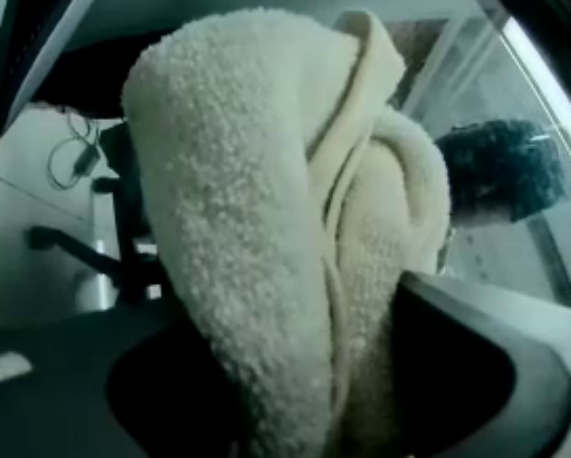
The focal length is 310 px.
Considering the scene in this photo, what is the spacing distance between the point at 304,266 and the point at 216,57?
50 mm

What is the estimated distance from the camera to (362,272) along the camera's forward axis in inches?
3.35

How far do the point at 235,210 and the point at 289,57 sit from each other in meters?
0.04

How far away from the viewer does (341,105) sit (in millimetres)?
79

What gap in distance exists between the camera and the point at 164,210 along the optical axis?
0.228 ft

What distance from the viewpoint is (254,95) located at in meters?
0.07

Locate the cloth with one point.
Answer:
(289, 252)

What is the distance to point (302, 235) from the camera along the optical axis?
71 mm

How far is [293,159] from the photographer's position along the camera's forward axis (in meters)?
0.07

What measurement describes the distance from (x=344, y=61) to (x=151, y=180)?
0.06m

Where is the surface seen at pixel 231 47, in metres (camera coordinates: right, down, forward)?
(-0.014, -0.040, 0.063)

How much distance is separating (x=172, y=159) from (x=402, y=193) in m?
0.06

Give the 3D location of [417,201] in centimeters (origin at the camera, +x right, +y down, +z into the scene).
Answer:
(4.0, -0.7, 9.2)

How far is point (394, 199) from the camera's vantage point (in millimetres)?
87

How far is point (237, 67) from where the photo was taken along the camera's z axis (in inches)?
2.53
